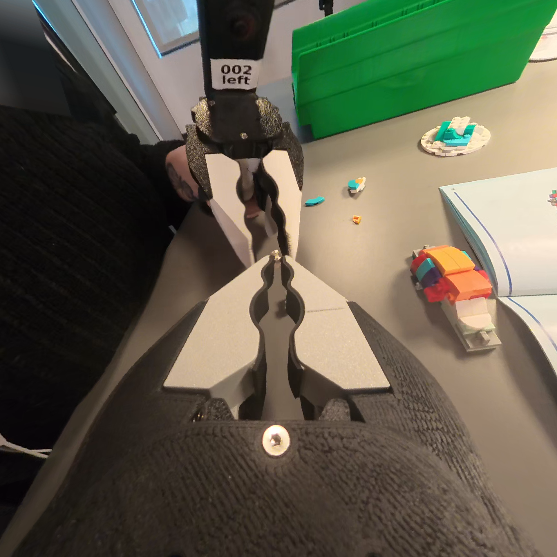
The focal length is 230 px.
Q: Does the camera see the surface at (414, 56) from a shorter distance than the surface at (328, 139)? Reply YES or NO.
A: YES
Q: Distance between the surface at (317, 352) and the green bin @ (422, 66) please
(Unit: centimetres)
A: 38.4 cm
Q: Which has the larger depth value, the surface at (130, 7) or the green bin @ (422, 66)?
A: the surface at (130, 7)
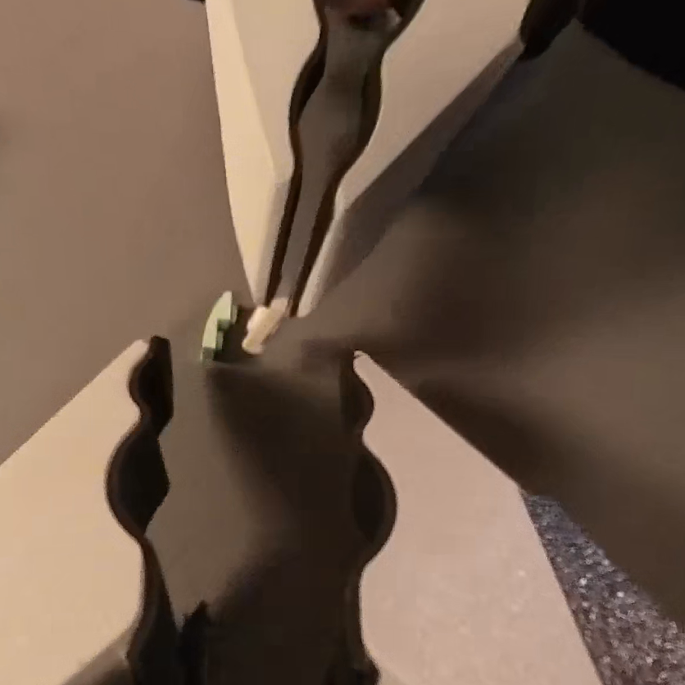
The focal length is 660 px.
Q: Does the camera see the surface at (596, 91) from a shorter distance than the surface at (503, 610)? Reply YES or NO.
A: NO
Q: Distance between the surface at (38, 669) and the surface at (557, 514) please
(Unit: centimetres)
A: 6.9 cm
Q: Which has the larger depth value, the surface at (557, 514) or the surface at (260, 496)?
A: the surface at (260, 496)
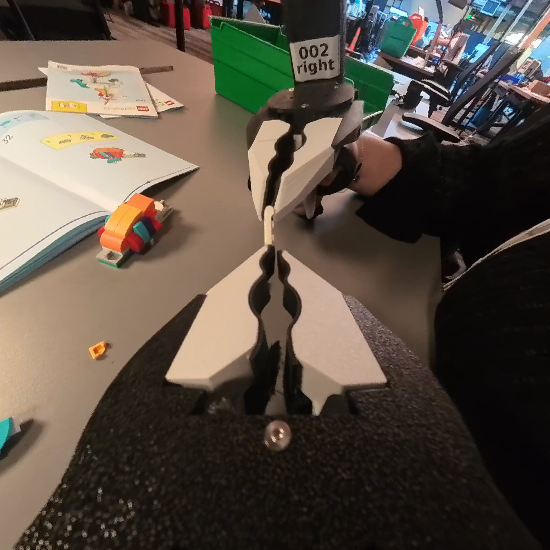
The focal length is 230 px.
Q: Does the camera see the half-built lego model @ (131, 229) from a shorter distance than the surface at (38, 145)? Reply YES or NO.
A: YES
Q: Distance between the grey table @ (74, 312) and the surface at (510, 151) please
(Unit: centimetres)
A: 42.7 cm
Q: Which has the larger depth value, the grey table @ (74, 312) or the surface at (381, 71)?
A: the surface at (381, 71)
